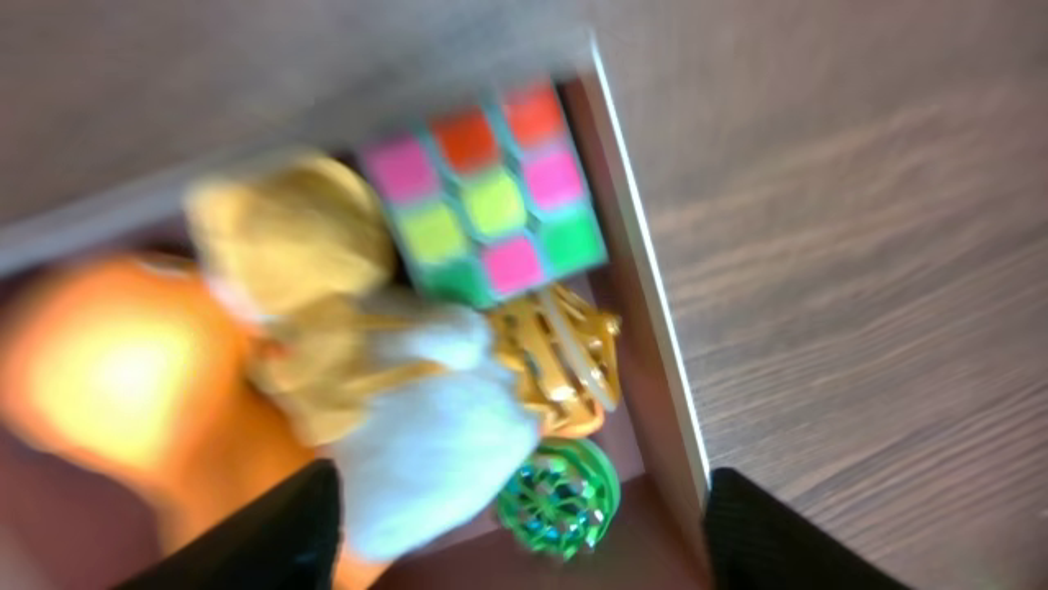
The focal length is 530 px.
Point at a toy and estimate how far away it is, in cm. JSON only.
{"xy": [478, 181], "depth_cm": 14.9}
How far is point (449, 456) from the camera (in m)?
0.161
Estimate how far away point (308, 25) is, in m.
0.182
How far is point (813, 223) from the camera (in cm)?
23.2
